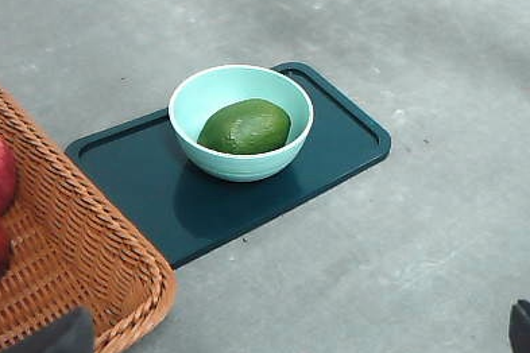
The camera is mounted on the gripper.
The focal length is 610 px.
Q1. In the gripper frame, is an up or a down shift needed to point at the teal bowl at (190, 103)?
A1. Down

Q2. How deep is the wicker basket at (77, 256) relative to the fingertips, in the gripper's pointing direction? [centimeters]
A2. 28 cm

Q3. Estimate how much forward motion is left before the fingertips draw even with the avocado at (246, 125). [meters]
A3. 0.38 m

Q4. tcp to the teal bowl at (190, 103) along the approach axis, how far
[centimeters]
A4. 41 cm

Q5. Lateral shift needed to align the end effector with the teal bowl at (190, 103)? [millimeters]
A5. Left 99 mm

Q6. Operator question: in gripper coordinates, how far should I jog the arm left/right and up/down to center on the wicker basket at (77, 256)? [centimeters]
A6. Left 16 cm and down 14 cm

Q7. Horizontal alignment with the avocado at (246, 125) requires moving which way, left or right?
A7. Left

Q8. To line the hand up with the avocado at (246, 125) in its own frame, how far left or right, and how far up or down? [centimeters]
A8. Left 5 cm and down 7 cm

